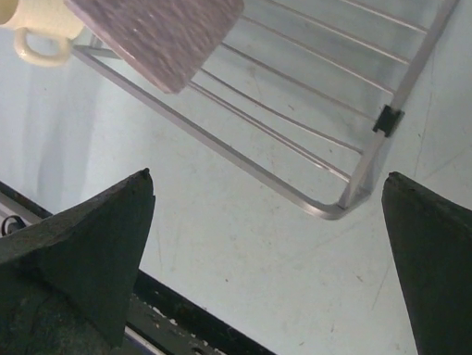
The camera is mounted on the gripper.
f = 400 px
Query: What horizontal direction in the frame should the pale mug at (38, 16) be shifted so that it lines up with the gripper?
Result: right
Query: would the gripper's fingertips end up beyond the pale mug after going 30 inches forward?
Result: yes
